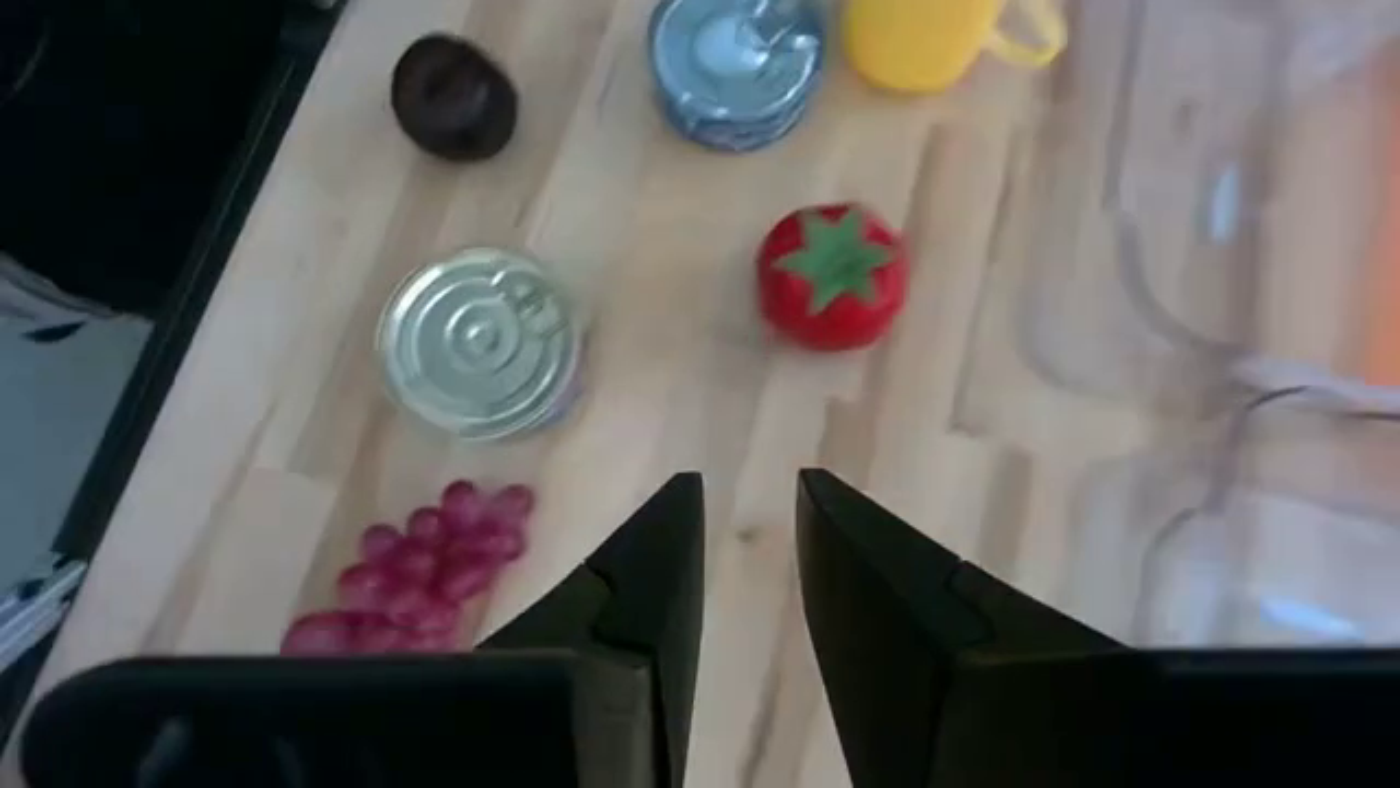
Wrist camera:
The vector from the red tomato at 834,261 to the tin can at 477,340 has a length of 15.2 cm.
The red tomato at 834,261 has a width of 6.2 cm.
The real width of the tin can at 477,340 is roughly 8.3 cm.
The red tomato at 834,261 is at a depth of 28.7 cm.
